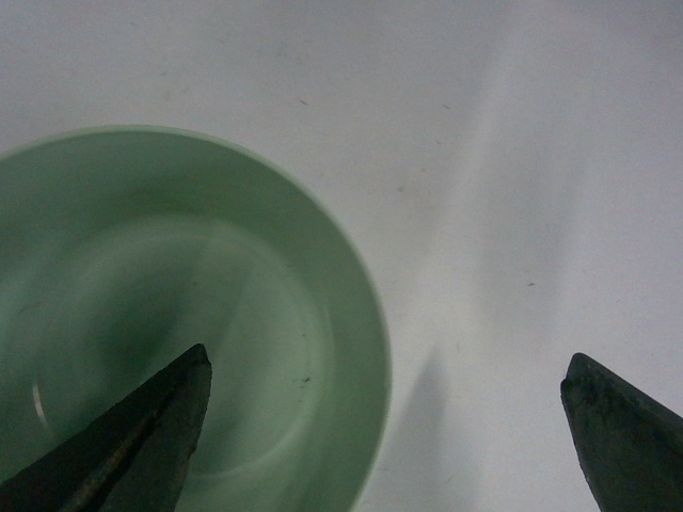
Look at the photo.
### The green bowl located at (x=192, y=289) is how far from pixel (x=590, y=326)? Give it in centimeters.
approx. 15 centimeters

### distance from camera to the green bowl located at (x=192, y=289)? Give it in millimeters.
approx. 134 millimeters

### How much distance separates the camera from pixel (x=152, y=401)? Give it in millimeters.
approx. 79 millimeters

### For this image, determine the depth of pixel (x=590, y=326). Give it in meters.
approx. 0.17 meters

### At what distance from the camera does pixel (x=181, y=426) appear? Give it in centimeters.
approx. 8 centimeters

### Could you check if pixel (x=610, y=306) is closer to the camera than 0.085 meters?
no

